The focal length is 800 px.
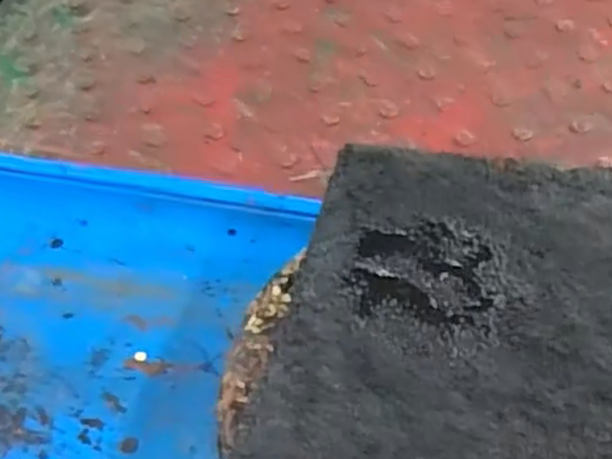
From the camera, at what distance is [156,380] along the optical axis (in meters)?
0.324

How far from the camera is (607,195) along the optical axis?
27.2 cm

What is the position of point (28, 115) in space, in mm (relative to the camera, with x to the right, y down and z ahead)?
(-157, -64, 473)

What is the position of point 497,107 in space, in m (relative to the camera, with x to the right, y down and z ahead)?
(0.106, -0.066, 0.434)

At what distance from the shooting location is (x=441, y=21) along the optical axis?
1.609 feet

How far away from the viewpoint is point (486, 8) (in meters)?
0.496

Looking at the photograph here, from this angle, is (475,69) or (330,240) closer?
(330,240)

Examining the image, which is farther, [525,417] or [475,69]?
[475,69]

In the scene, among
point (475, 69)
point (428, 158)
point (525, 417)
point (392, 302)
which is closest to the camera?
point (525, 417)

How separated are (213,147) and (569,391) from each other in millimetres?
261

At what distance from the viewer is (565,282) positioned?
251 mm

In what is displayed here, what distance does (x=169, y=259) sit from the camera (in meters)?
0.363

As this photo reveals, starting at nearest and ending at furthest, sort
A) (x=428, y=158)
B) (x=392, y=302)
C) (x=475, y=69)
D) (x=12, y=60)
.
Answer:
(x=392, y=302), (x=428, y=158), (x=475, y=69), (x=12, y=60)

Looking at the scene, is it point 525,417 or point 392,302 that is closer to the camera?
point 525,417

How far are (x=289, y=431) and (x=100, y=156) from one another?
0.257 metres

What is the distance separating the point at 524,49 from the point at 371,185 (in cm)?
22.6

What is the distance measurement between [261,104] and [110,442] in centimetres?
22.0

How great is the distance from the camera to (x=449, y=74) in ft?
1.499

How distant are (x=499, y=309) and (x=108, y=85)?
0.312 m

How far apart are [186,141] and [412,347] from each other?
0.776 feet

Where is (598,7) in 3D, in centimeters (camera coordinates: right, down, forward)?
(18.0, -13.6, 48.6)

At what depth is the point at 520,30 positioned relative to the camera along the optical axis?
1.565ft

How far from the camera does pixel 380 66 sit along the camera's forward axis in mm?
468
